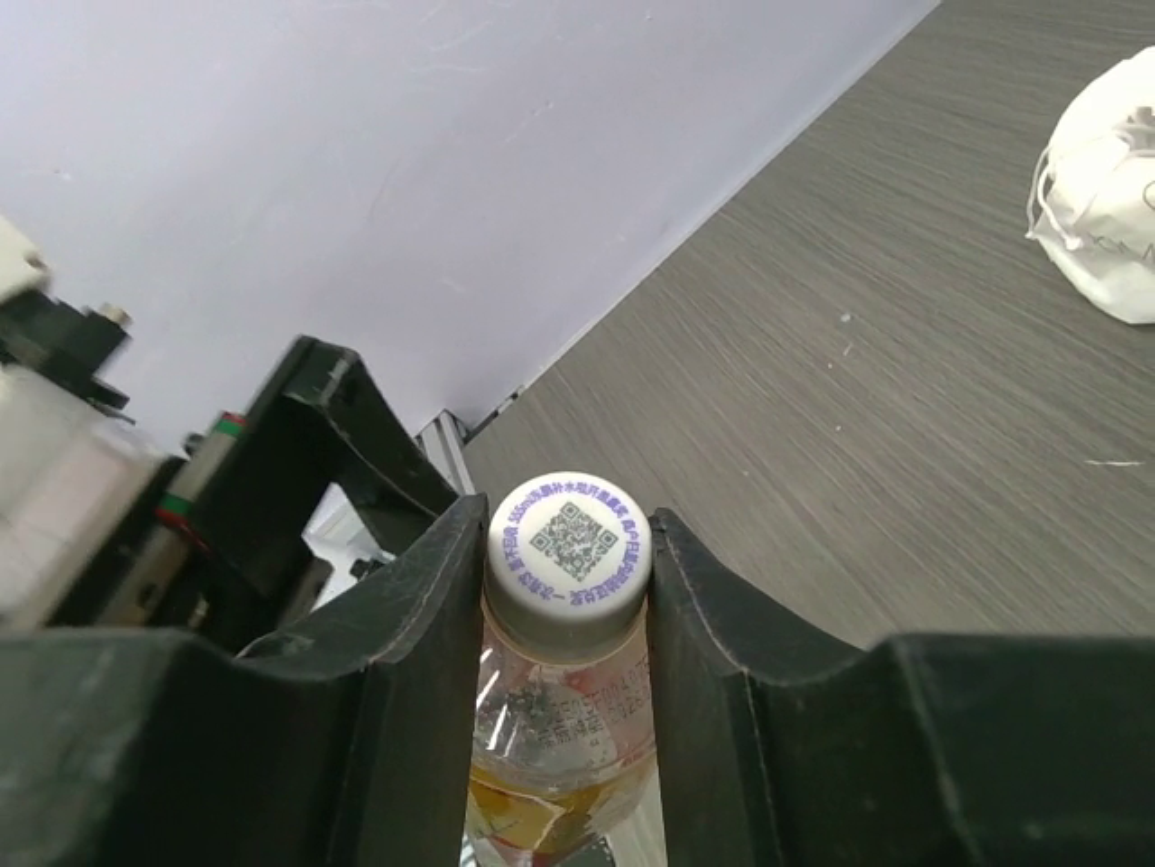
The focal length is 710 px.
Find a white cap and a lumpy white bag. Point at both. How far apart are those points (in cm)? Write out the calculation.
White cap: pixel (571, 546), depth ≈ 12.7 cm
Lumpy white bag: pixel (1092, 190), depth ≈ 36.1 cm
Offset across the image ≈ 30.3 cm
Depth offset = 36.1 - 12.7 = 23.4 cm
Distance = √(offset across the image² + depth offset²) = √(30.3² + 23.4²) = 38.3 cm
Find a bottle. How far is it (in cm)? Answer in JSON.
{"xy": [563, 730], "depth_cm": 14.2}
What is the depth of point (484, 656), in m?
0.14
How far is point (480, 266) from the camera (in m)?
0.72
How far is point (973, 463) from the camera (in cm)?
42.4
